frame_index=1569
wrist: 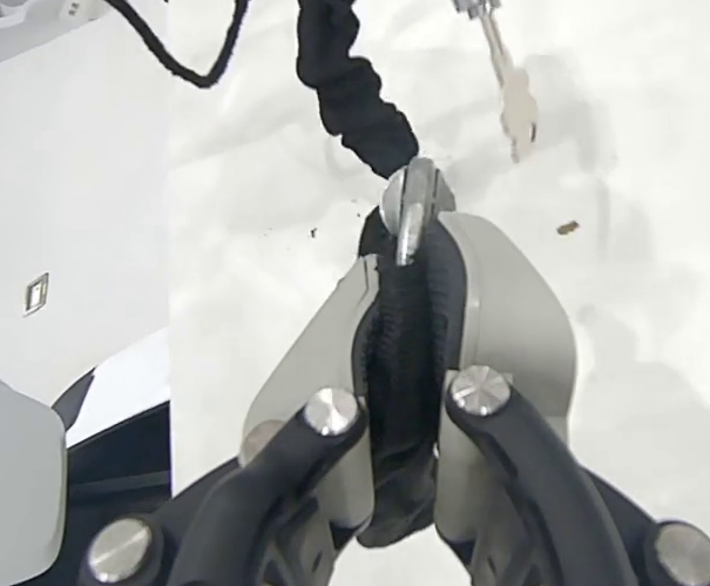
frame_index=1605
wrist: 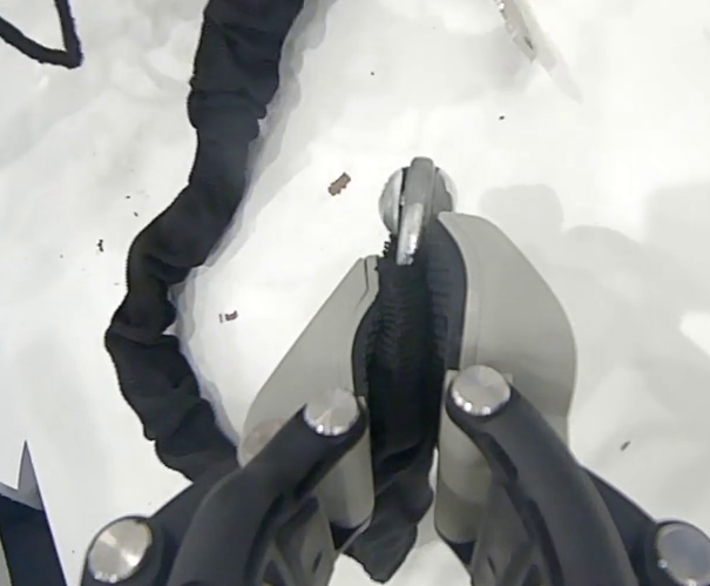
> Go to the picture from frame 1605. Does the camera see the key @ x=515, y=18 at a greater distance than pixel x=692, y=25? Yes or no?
yes
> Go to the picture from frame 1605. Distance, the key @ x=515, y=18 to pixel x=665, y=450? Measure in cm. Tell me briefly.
Best guess: 13.1 cm.
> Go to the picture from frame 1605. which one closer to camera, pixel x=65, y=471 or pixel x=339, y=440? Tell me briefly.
Pixel x=339, y=440 is in front.
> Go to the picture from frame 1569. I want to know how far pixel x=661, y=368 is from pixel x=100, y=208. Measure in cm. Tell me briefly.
About 193.9 cm apart.
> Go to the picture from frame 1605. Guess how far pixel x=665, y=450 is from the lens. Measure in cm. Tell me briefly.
13.9 cm or so.
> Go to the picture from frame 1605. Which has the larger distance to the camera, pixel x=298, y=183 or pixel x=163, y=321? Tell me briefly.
Farther: pixel x=163, y=321
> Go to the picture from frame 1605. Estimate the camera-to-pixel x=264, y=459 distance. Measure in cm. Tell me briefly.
That's 8.3 cm.
